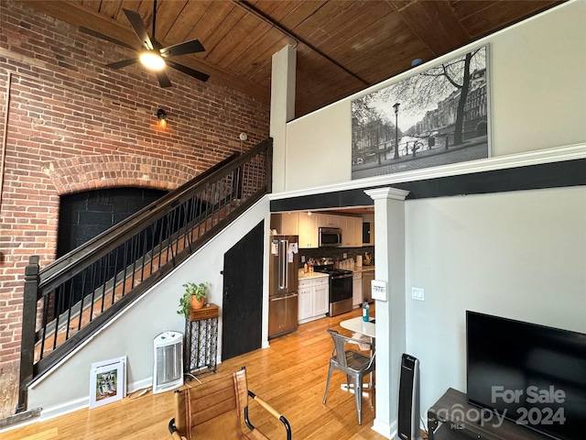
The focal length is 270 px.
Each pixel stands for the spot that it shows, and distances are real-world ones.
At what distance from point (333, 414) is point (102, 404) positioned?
2.46 meters

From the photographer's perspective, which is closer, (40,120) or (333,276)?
(40,120)

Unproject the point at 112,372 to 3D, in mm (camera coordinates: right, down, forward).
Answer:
(-1972, 1663, 2953)

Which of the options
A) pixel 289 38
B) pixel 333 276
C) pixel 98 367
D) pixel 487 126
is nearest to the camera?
pixel 487 126

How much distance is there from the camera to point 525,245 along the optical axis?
2.15 m

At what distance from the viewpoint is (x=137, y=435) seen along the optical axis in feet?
8.11

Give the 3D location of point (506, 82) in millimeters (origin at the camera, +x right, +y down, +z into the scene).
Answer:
(1778, -1146, 2252)

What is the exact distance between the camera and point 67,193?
3711 millimetres

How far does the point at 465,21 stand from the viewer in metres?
3.82

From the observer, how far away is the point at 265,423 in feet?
8.86

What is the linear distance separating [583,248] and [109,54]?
596 centimetres

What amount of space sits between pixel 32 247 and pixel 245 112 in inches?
167

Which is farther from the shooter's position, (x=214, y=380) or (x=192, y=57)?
(x=192, y=57)

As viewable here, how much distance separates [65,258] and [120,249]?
146cm

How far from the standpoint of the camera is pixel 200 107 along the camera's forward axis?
5.10m

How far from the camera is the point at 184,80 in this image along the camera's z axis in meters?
4.91

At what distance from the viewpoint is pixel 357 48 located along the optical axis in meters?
4.45

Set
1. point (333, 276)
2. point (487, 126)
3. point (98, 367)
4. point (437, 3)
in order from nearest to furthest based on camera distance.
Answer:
point (487, 126)
point (98, 367)
point (437, 3)
point (333, 276)

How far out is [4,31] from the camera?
334cm

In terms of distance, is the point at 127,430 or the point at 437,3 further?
the point at 437,3

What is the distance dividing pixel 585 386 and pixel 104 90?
19.7ft

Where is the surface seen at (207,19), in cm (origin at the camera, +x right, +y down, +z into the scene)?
(-121, -284, 384)

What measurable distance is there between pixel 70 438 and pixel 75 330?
3.64 ft
